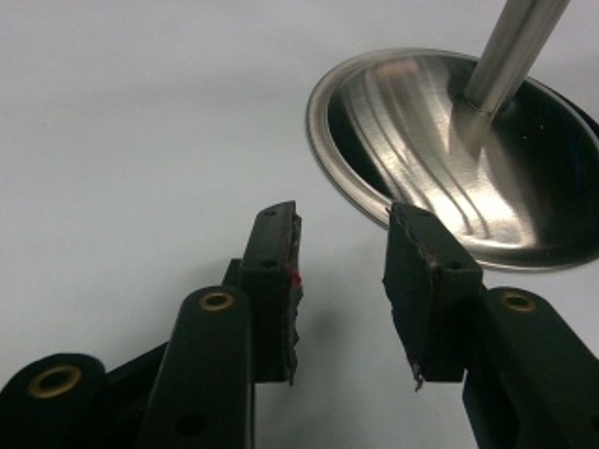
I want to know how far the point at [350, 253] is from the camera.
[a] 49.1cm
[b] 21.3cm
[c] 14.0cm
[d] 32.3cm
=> c
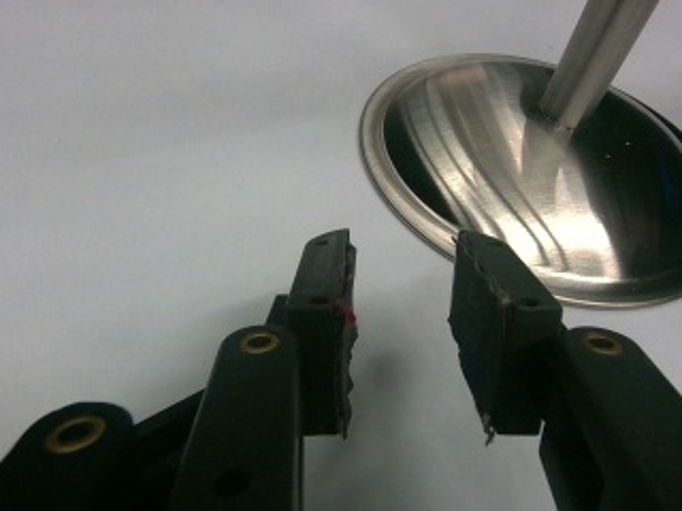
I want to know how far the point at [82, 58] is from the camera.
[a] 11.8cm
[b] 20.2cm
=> b
